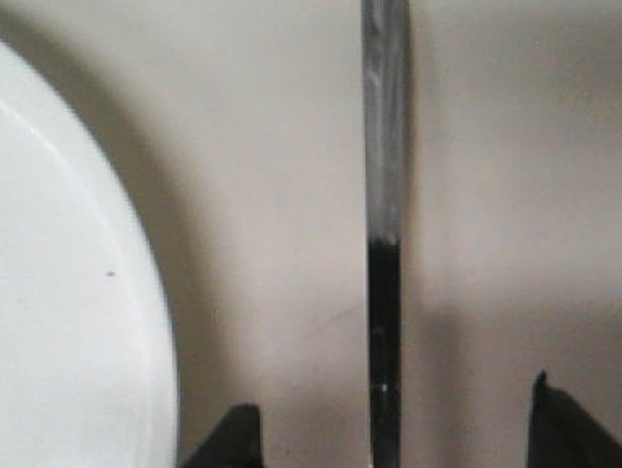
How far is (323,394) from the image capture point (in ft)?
0.537

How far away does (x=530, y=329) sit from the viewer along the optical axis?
157mm

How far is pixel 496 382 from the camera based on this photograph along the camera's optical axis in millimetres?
158

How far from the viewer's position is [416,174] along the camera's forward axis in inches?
6.47

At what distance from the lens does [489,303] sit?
159mm

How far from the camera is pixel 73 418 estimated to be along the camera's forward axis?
0.169 metres

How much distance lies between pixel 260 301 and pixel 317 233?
0.061 feet

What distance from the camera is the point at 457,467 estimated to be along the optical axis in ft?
0.517

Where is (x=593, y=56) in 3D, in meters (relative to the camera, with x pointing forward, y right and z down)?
(0.159, 0.057, -0.036)

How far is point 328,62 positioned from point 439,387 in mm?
71

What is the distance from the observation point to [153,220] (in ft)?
0.570

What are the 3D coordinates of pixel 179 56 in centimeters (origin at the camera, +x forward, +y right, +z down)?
(17.5, -2.8, -3.8)

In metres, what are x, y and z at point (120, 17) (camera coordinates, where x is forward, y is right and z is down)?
(0.178, -0.041, -0.047)

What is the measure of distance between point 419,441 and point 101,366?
0.066 m

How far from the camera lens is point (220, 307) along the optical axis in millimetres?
170

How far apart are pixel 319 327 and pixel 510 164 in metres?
0.052

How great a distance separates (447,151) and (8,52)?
0.287 feet

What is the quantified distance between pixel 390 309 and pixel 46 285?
0.236 feet
